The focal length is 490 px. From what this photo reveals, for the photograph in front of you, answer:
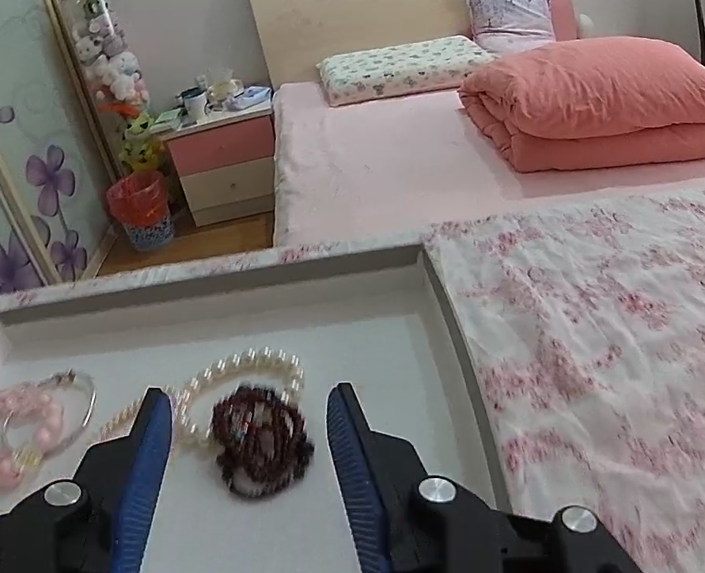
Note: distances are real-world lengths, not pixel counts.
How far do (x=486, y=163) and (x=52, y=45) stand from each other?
185.7 cm

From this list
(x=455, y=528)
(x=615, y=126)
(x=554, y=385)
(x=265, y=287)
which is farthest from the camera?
(x=615, y=126)

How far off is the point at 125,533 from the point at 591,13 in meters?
2.72

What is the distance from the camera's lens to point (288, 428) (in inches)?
8.79

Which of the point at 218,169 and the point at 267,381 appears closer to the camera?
the point at 267,381

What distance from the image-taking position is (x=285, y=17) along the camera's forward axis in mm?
1844

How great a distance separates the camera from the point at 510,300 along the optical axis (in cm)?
29.8

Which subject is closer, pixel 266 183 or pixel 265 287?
pixel 265 287

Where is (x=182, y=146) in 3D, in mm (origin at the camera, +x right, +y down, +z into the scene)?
(-675, -572, 1840)

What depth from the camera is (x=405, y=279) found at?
12.03 inches

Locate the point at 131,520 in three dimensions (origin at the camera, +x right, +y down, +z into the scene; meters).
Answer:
(-0.037, 0.042, 0.073)

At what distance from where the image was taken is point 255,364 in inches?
10.74

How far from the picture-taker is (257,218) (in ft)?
6.73

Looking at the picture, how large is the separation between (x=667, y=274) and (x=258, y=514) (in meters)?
0.30

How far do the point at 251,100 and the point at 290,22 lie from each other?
402mm

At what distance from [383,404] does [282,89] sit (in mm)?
1950

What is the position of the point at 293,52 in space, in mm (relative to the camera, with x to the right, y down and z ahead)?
(-217, -1006, 1929)

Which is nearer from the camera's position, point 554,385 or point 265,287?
point 554,385

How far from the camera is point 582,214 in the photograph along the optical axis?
1.208ft

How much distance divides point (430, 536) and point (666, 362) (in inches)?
9.13

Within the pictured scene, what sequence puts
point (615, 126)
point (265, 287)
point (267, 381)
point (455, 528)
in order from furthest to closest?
point (615, 126), point (265, 287), point (267, 381), point (455, 528)

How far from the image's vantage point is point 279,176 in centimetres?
132.0

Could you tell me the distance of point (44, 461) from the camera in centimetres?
22.7
